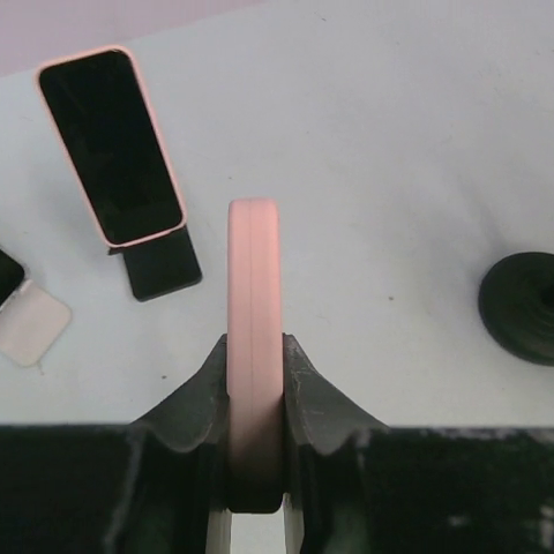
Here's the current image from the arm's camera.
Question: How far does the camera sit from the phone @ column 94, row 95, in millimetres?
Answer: About 335 mm

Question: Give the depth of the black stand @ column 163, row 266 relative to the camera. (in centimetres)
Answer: About 45.0 cm

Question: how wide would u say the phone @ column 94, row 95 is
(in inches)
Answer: About 2.9 in

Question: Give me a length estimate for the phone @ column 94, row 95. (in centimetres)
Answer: About 14.9 cm

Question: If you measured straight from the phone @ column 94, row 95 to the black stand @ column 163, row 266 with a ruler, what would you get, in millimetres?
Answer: About 171 mm

